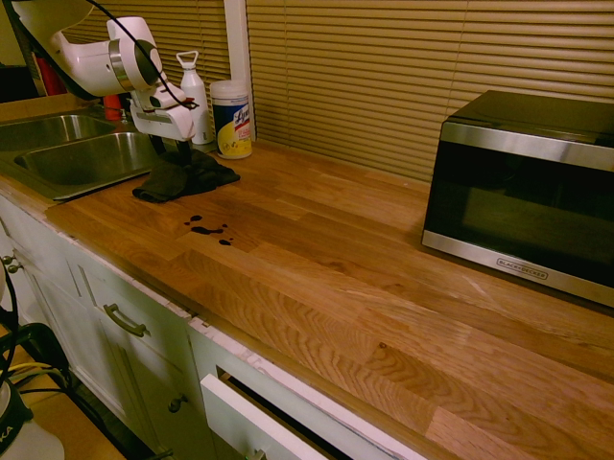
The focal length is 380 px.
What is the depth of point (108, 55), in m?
0.698
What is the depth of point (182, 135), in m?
0.843
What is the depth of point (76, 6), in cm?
51.5
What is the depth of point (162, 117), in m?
0.858
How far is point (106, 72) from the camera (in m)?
0.705
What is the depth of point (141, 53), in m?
0.708
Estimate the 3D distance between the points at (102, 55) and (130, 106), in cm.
22.3
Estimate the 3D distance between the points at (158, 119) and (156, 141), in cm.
8.9
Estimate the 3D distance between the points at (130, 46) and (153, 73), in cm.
5.8
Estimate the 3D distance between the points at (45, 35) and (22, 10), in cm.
4.9
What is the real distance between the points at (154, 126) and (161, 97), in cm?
10.5
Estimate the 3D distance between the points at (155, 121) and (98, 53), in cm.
19.9
